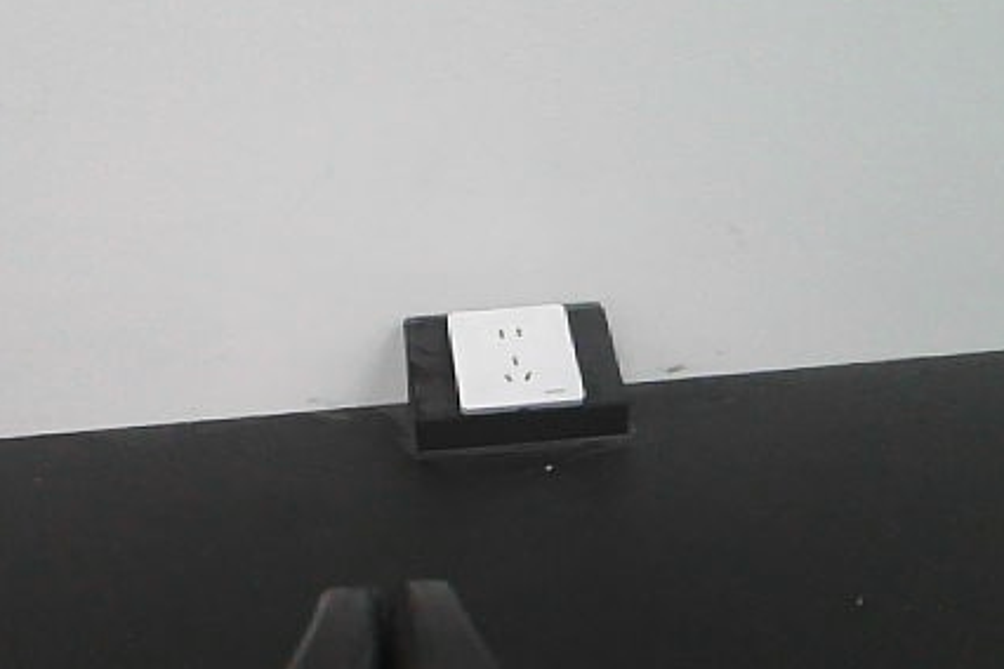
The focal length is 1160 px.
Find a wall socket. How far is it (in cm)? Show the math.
Pixel: (512, 352)
Edge pixels: (453, 364), (573, 353)
Size in pixels = sqrt((573 - 453)**2 + (364 - 353)**2) = 121 px
Physical size ~ 8.4 cm
Distance = focal length * physical size / size in pixels = 1160 * 8.4 / 121 = 80.5 cm
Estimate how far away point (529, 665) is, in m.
0.557
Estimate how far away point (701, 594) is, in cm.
60.3
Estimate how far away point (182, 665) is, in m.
0.578
